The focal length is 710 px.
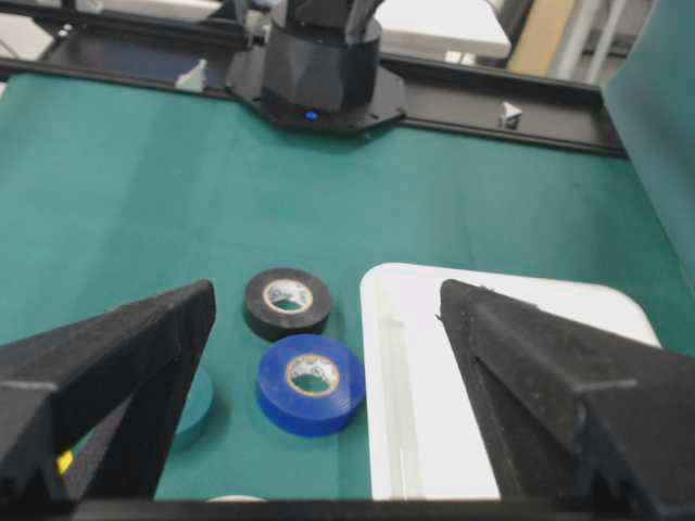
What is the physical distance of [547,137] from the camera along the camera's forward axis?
0.793 m

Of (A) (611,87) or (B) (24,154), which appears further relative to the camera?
(A) (611,87)

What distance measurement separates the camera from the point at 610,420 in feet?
0.263

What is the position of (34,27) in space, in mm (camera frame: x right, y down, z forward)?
(-389, -304, 880)

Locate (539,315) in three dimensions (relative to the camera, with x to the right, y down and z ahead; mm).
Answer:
(33, 8, 120)

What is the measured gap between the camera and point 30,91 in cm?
69.4

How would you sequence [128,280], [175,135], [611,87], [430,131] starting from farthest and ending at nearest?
[611,87]
[430,131]
[175,135]
[128,280]

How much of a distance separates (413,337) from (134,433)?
0.407 m

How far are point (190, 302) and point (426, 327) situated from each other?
15.90 inches

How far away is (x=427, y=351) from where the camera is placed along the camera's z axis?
51.2 cm

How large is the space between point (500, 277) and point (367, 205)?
166mm

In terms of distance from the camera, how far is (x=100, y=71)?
0.736 meters

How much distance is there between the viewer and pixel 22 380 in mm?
90

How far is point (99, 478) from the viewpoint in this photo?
116mm

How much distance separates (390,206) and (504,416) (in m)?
0.528

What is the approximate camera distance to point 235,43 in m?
0.852

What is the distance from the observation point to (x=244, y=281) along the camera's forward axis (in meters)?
0.536

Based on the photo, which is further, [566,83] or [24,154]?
[566,83]

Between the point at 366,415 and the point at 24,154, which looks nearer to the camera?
the point at 366,415

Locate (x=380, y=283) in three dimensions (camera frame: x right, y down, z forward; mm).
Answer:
(26, 10, 505)

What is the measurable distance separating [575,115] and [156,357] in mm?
831

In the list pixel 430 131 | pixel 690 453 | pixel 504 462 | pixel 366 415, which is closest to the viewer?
pixel 690 453

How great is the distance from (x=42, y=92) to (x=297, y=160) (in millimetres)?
262
